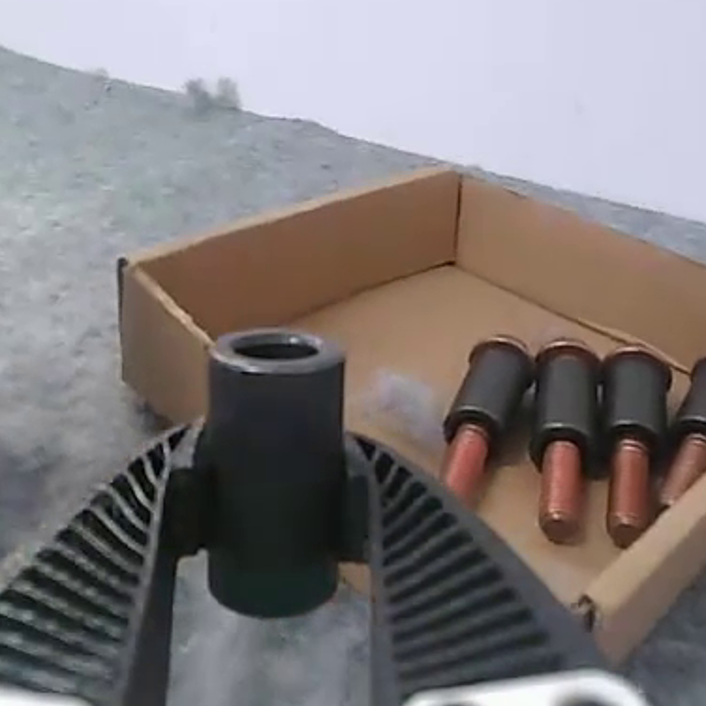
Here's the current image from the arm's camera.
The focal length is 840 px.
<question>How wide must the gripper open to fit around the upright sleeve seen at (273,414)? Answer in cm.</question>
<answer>approximately 1.8 centimetres</answer>
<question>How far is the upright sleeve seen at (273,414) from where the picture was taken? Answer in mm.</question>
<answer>approximately 108 millimetres</answer>
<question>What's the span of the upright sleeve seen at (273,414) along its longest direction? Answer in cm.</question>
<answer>approximately 3.8 centimetres</answer>
